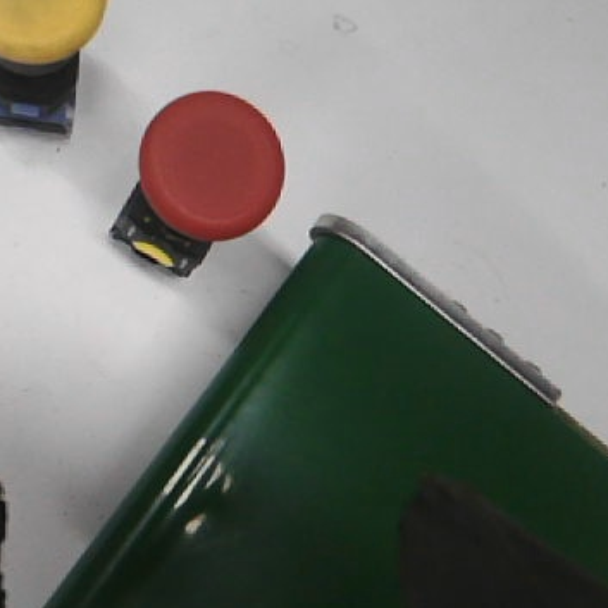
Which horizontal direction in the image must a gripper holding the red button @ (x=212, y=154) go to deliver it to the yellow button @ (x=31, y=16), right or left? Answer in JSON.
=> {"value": "left"}
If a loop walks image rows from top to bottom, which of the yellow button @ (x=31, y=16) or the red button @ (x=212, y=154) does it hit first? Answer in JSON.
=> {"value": "the yellow button"}
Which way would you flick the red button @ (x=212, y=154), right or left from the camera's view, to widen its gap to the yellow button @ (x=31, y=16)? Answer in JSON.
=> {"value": "right"}
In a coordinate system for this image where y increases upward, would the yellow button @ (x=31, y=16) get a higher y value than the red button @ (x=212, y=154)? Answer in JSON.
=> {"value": "yes"}
